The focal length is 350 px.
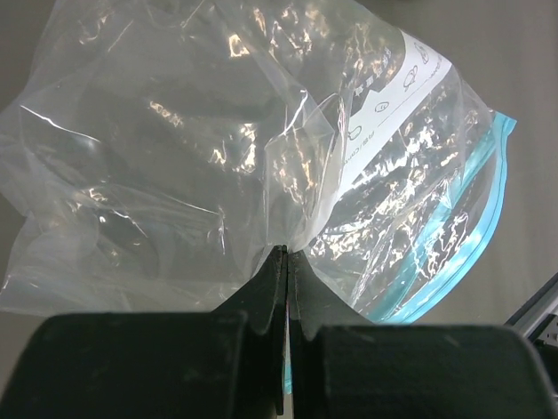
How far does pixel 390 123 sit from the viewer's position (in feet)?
0.61

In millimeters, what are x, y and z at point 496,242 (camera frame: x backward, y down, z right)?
(-430, 42, 275)

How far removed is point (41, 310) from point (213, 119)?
12.7 centimetres

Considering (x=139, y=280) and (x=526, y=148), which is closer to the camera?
(x=139, y=280)

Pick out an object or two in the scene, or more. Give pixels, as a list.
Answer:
- zip-top bag (263, 157)

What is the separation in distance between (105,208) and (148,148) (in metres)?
0.04

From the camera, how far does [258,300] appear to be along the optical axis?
0.292ft

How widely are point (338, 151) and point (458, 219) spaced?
0.09 metres

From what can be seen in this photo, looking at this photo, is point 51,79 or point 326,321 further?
point 51,79

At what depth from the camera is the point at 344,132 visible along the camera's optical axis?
0.18 m

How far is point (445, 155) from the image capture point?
0.20m

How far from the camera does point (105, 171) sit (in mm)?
174

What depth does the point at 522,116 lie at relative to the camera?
472 mm

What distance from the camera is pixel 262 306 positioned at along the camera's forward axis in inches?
3.33

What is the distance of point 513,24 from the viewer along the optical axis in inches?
17.89

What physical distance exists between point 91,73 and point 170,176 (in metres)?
0.06

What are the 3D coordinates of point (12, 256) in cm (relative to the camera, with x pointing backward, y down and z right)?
(-15.5, 2.1, -11.9)

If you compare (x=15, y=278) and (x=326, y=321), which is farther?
(x=15, y=278)
